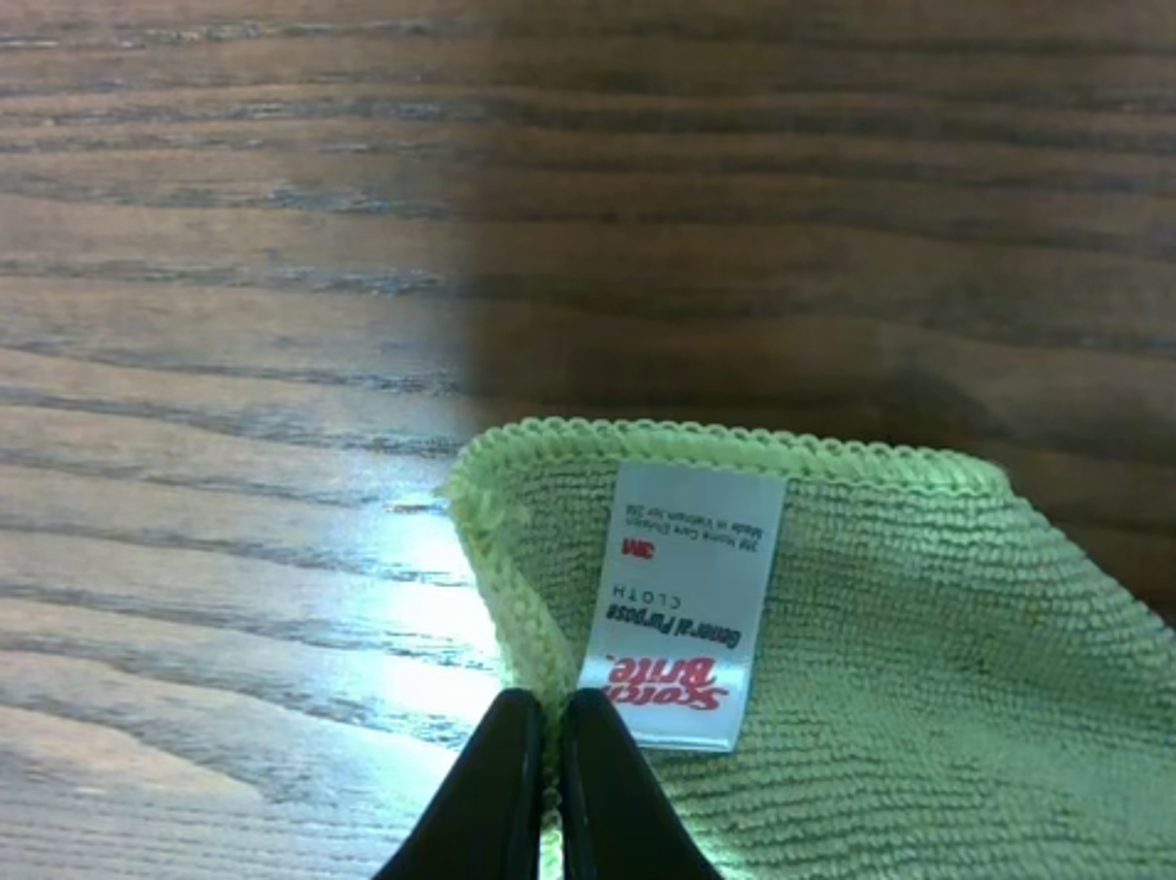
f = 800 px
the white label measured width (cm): 2
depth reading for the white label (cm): 11
